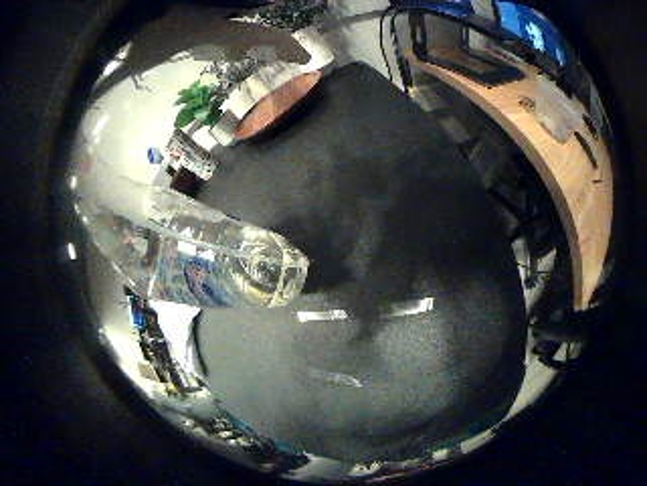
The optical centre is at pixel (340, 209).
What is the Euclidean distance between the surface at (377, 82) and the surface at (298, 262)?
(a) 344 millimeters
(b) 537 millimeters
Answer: a
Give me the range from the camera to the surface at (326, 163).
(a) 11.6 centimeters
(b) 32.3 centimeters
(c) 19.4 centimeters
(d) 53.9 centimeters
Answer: c
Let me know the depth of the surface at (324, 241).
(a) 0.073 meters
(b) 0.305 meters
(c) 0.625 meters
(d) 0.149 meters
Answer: d
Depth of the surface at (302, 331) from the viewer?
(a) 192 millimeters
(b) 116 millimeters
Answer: b
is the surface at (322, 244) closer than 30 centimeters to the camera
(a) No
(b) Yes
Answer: b
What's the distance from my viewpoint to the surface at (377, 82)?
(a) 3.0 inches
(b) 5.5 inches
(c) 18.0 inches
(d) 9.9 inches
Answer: d
